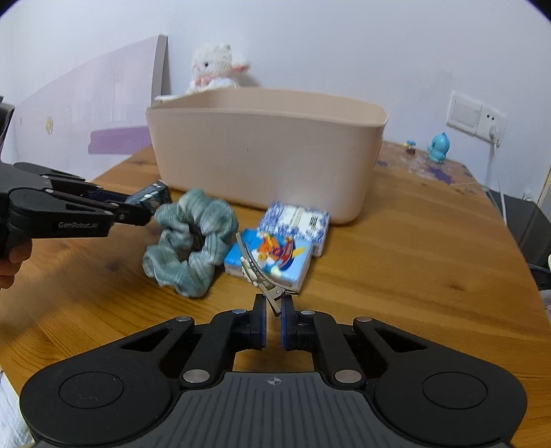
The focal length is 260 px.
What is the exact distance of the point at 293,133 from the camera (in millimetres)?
215

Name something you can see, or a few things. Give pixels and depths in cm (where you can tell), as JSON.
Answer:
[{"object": "box", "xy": [153, 196], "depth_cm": 21.5}, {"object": "metal hair clip", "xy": [256, 267]}, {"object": "green scrunchie", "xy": [193, 241], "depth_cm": 22.0}, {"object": "bin", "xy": [264, 151], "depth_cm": 23.8}]

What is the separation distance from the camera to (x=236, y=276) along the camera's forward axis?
0.219 m

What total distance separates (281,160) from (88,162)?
97.2 cm

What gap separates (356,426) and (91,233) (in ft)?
0.618

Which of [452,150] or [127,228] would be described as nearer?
[127,228]

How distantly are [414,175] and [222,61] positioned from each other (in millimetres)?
486

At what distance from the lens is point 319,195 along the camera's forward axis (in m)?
0.252

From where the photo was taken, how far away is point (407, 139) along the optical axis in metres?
0.550

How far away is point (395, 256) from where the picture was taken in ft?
0.809

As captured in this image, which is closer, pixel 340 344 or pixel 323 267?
pixel 340 344

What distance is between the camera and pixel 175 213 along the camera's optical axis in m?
0.205

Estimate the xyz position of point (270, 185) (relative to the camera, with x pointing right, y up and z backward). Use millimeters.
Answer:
(-4, 59, -263)

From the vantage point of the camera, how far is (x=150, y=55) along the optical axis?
0.541m

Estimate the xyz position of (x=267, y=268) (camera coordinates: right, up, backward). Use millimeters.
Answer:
(-5, -21, -202)

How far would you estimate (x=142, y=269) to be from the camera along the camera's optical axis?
22.5cm

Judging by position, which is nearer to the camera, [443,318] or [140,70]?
[443,318]

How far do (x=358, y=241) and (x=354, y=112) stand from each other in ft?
0.726
